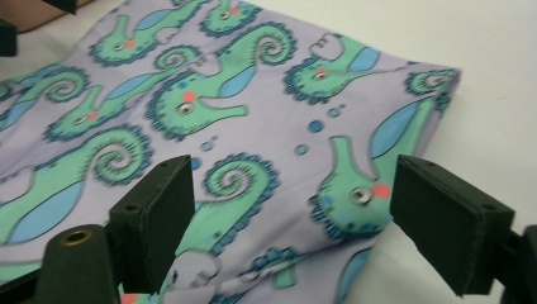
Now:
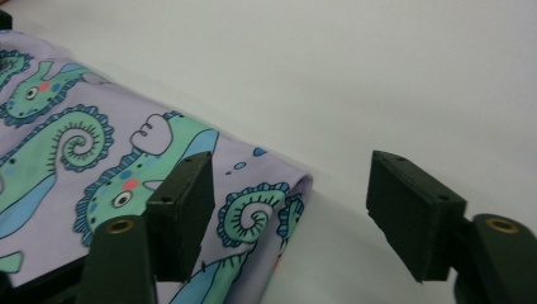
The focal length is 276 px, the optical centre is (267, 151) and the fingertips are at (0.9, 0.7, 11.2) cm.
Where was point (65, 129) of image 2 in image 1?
[261, 37]
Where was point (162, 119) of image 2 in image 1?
[334, 37]
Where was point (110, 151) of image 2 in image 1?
[295, 55]
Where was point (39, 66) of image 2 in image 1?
[220, 1]
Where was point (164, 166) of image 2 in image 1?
[338, 66]
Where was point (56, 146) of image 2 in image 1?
[255, 46]
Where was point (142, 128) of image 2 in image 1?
[319, 42]
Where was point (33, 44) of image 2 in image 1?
out of view
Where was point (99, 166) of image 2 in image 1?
[287, 63]
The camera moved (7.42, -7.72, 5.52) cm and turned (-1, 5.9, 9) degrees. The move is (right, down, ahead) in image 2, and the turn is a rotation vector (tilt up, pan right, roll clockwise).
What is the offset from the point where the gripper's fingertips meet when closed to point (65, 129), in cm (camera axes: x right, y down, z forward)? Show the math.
Same point in image 1: (261, 37)
Lens distortion: small
With the camera's turn undone = (261, 37) rotated by (1, -5.9, -9) degrees = (214, 35)
Parallax in x = 214 - 65 = 149 px
Pixels from centre = 214 - 267 = -53 px
Depth = (focal length * move right - pixels from centre * move ahead) / parallax = (276 * 7.42 - (-53) * 5.52) / 149 = (2047.92 - (-292.56)) / 149 = 2340.48 / 149 = 15.7 cm
Right of the camera ≈ -11.7 cm
Down from the camera ≈ -1.3 cm
Offset = (right, down, depth) - fingertips = (-11.7, -1.3, 15.7) - (0.9, 0.7, 11.2) = (-12.6, -2.0, 4.5) cm
Between the fingers? no
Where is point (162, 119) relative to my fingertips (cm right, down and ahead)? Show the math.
Same point in image 1: (334, 37)
Lens distortion: small
With the camera's turn undone = (334, 37) rotated by (1, -5.9, -9) degrees = (286, 26)
Parallax in x = 286 - 162 = 124 px
Pixels from centre = 286 - 267 = 19 px
Depth = (focal length * move right - pixels from centre * move ahead) / parallax = (276 * 7.42 - 19 * 5.52) / 124 = (2047.92 - 104.88) / 124 = 1943.04 / 124 = 15.7 cm
Right of the camera = (x - centre x) * depth / focal length = (162 - 267) * 15.7 / 276 = -6.0 cm
Down from the camera = (y - centre y) * depth / focal length = (119 - 151) * 15.7 / 276 = -1.8 cm
Offset = (right, down, depth) - fingertips = (-6.0, -1.8, 15.7) - (0.9, 0.7, 11.2) = (-6.9, -2.5, 4.5) cm
Between the fingers? no
